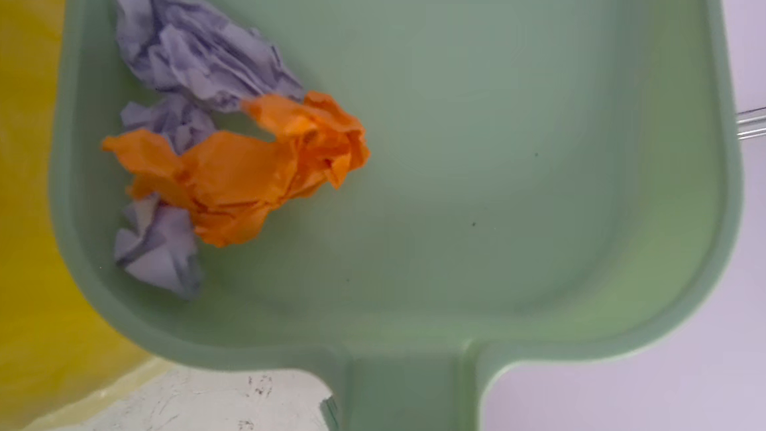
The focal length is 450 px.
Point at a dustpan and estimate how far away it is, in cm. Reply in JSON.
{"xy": [478, 117], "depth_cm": 12.5}
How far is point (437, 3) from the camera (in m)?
0.126
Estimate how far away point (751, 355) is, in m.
0.677
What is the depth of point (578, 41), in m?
0.127
